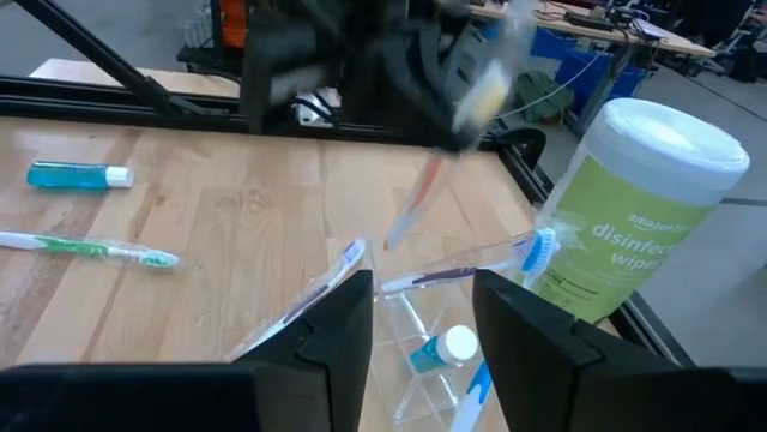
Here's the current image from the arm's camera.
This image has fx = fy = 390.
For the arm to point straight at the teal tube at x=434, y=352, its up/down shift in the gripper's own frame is 6in down.
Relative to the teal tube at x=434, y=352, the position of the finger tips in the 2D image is higher.
